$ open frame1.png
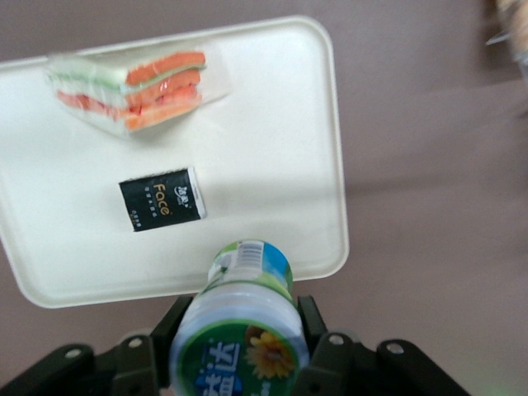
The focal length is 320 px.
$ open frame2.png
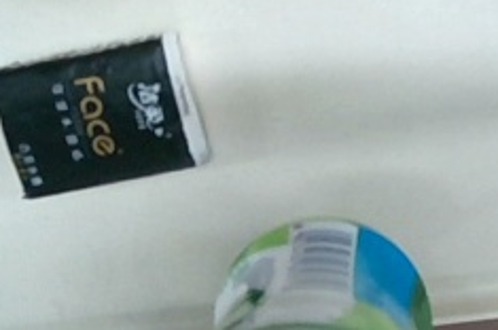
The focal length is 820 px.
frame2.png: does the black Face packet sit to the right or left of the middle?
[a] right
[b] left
b
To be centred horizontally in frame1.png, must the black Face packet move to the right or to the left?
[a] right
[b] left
a
